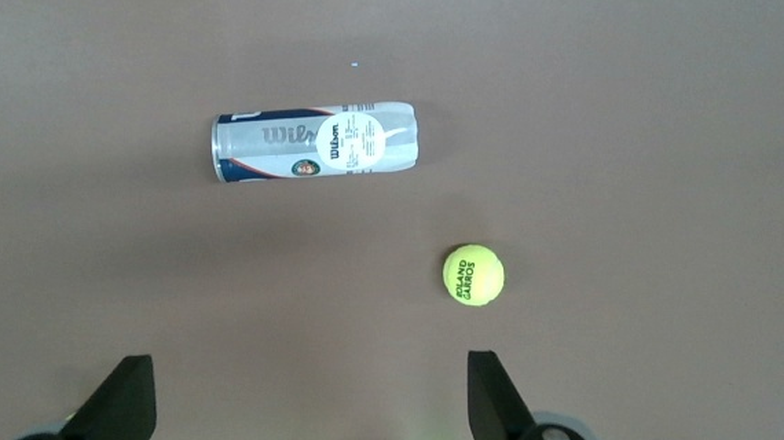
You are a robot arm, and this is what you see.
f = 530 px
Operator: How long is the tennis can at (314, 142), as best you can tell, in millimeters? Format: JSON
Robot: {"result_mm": 212}
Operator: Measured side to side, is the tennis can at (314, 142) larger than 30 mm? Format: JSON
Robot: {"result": true}
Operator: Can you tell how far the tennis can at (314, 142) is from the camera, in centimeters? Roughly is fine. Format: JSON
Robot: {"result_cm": 55}
